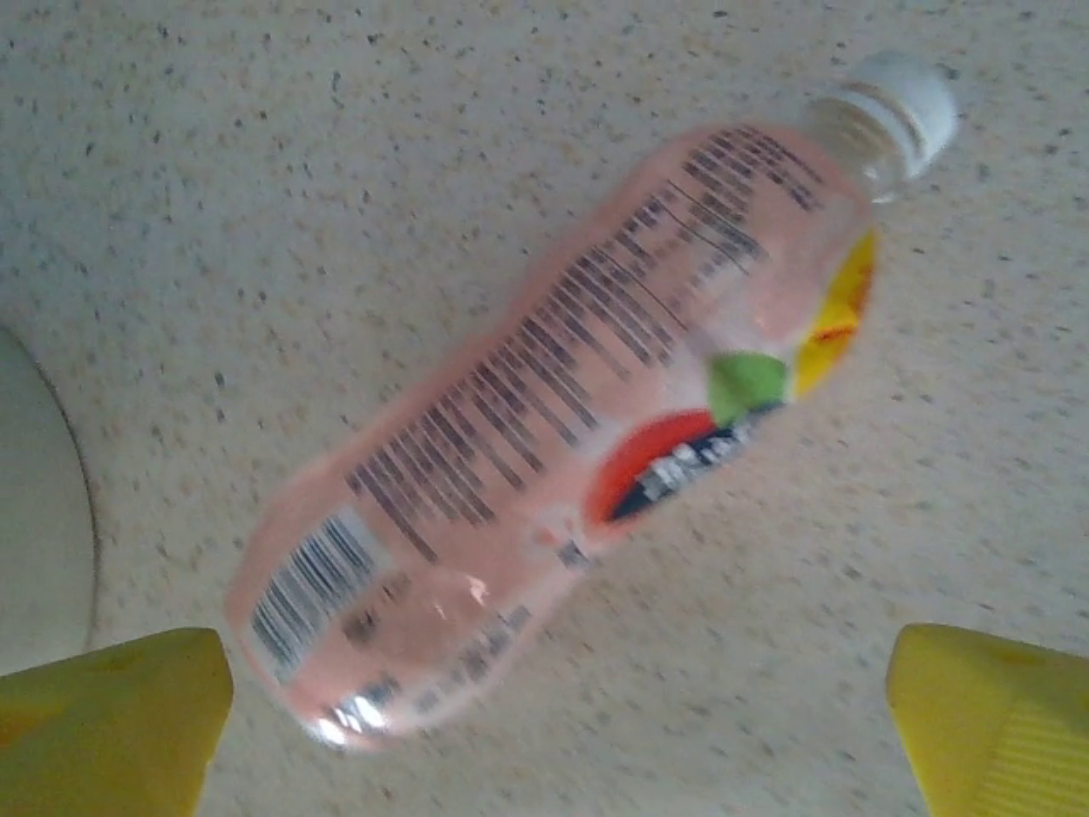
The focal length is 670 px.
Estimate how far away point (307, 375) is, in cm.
20.8
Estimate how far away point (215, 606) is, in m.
0.21
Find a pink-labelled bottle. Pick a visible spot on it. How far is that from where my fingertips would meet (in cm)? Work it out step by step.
Where the fingertips would meet: at (556, 662), depth ≈ 9.3 cm
Pink-labelled bottle: at (402, 569), depth ≈ 13.9 cm
Ahead = object depth - fingertip depth = 13.9 - 9.3 = 4.6 cm
Right of the fingertips ≈ -3.2 cm
Down from the fingertips ≈ -0.2 cm
Total distance = √(ahead² + right² + down²) = √(4.6² + (-3.2)² + (-0.2)²) = 5.6 cm
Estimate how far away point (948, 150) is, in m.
0.20
